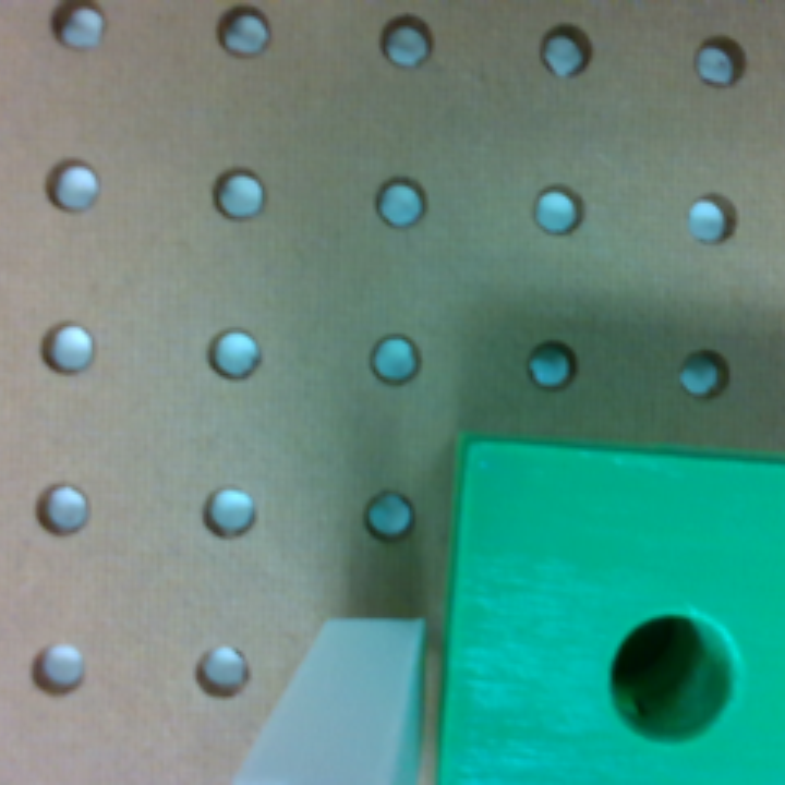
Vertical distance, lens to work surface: 16.0cm
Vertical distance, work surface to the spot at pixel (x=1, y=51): 0.0cm
